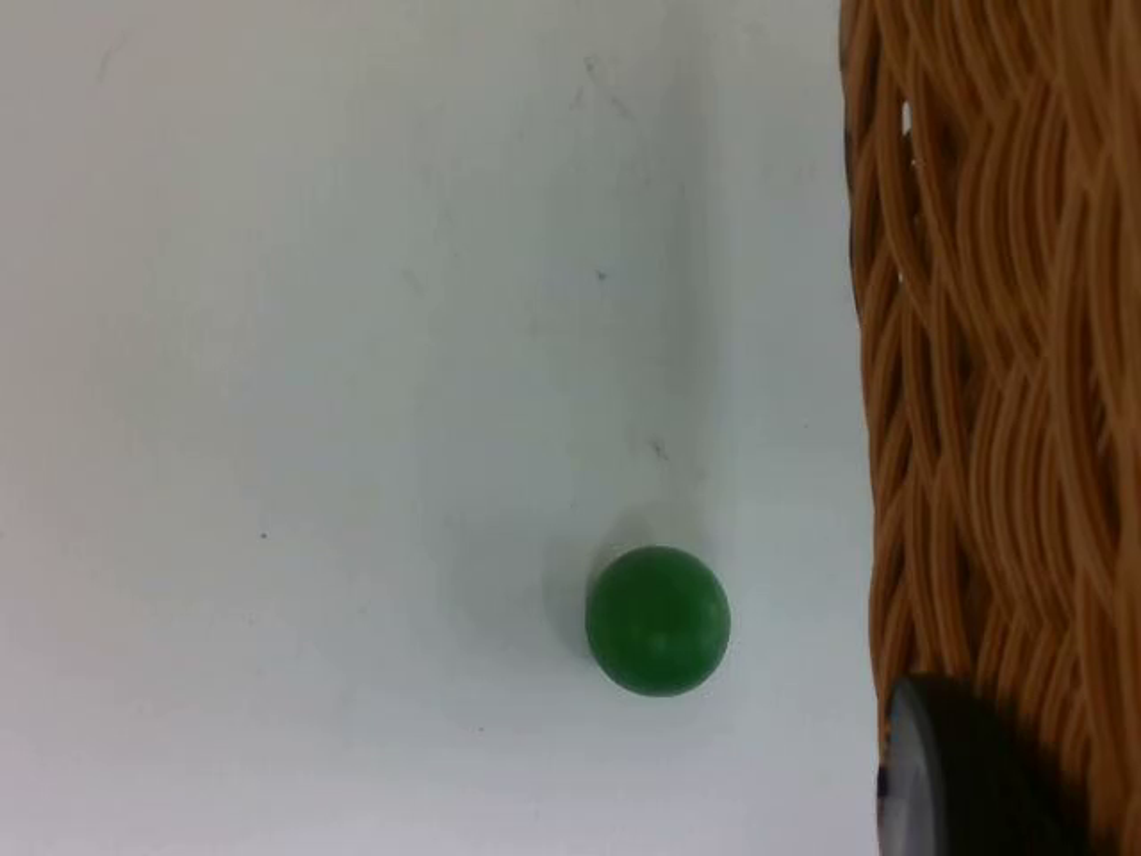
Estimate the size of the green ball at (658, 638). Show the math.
True size ~ 4.5 cm
Endpoints: (658, 546), (658, 696)
Size in pixels = 696 - 546 = 150 px
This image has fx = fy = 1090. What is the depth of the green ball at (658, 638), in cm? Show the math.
Distance from the camera = focal length * true size / size in pixels = 1090 * 4.5 / 150 = 32.7 cm
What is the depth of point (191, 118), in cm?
30.3
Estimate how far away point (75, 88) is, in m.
0.29
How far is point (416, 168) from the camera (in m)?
0.33
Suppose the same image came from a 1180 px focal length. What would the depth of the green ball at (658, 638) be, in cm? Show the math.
Distance from the camera = focal length * true size / size in pixels = 1180 * 4.5 / 150 = 35.4 cm
